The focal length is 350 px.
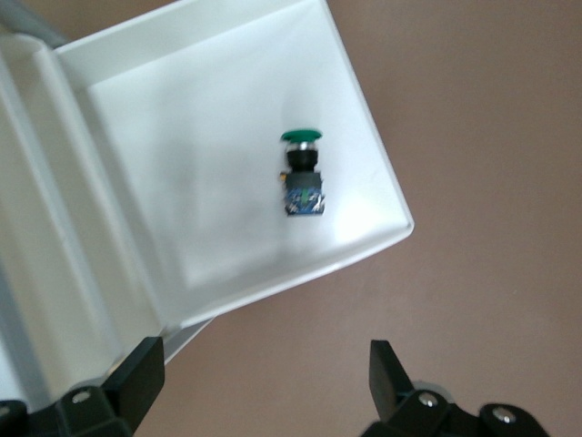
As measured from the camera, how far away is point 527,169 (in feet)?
1.311

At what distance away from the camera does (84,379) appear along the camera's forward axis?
23.6cm

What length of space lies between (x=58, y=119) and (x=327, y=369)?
371mm

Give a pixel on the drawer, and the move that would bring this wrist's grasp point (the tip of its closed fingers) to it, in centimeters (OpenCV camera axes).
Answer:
(181, 164), offset (-10.0, -11.5, 18.3)

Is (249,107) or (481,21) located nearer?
(249,107)

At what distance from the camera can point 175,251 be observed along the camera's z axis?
34.3 cm

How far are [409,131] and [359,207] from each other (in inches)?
5.28

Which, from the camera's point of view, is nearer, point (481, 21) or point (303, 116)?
point (303, 116)

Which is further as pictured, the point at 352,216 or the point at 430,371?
the point at 430,371

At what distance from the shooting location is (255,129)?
13.70 inches

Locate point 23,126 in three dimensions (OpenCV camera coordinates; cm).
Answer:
(-19.9, -6.9, 25.7)

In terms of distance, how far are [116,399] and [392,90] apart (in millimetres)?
405

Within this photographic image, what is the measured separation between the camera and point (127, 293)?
0.963 feet

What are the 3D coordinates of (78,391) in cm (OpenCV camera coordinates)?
(-6.7, 5.3, 10.8)

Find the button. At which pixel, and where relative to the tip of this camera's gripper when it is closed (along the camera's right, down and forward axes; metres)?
[301, 177], offset (0.018, -0.097, 0.154)

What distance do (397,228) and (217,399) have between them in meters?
0.293

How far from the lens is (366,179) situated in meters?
0.344

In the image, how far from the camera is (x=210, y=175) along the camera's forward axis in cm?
34.6

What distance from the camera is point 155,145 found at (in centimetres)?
34.8
